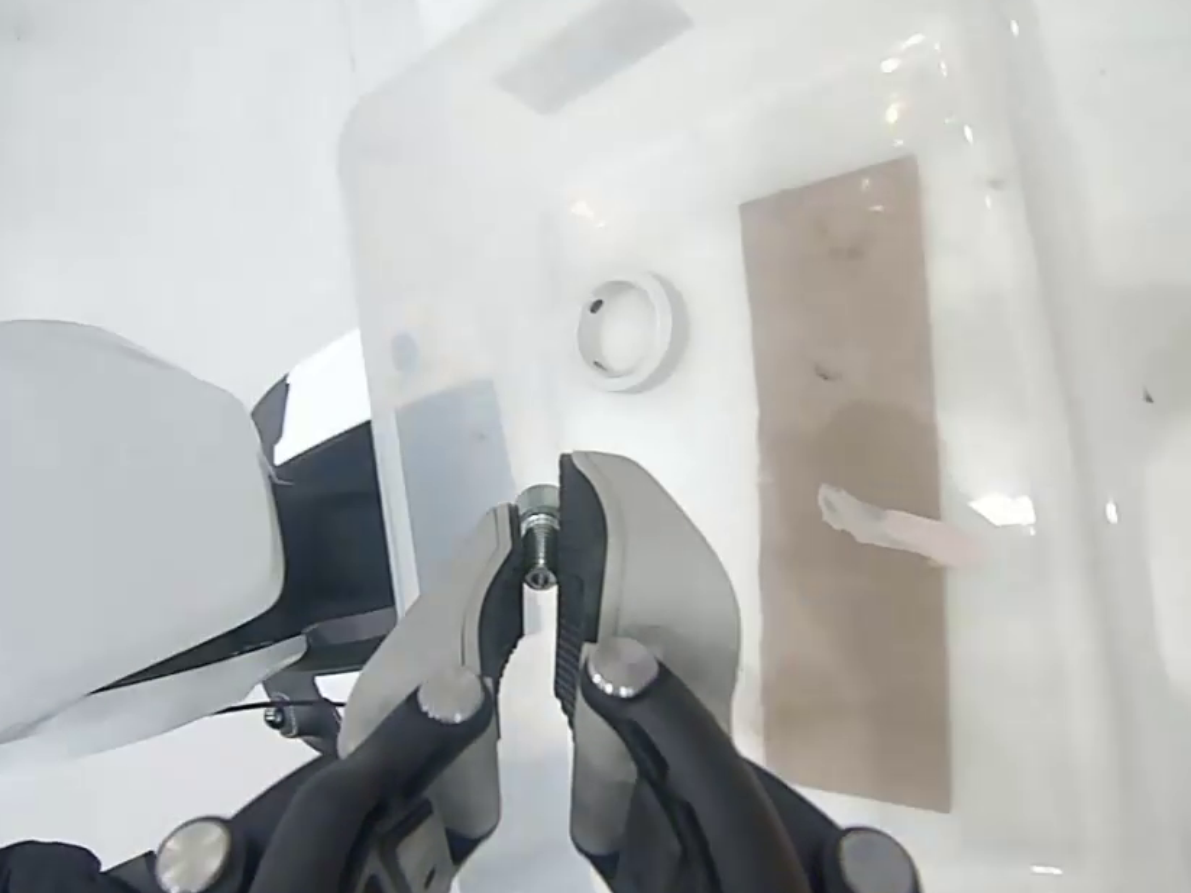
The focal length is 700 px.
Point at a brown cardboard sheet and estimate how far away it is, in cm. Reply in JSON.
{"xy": [854, 623], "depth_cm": 24.2}
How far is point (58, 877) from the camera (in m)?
0.837
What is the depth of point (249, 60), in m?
1.521
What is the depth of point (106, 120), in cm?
184.6
